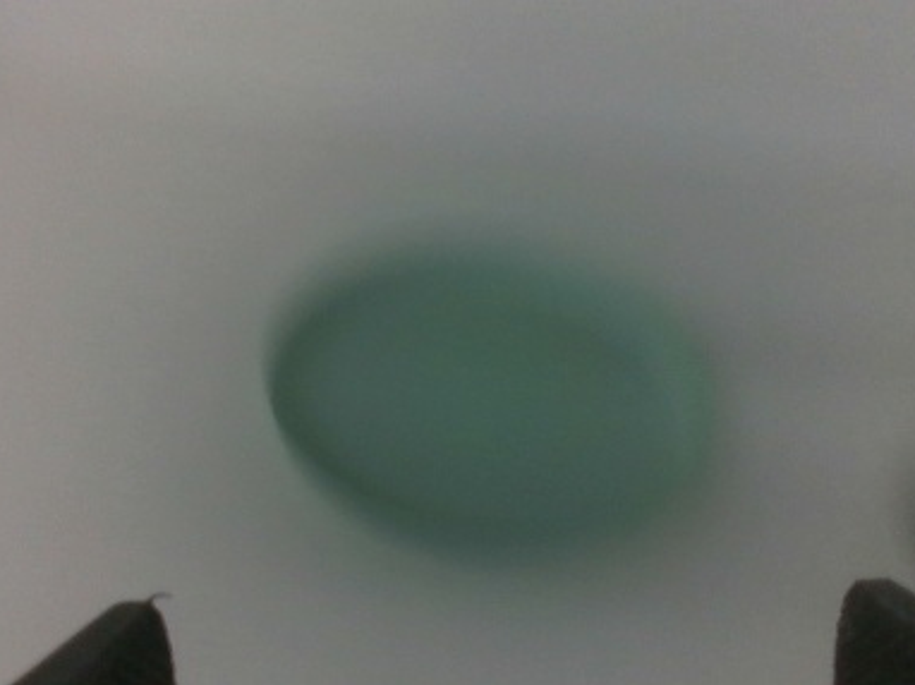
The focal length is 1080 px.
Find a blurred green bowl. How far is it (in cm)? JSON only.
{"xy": [492, 398], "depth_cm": 49.5}
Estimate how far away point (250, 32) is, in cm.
56.7
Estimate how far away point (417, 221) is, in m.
0.600
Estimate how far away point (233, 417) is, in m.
0.470
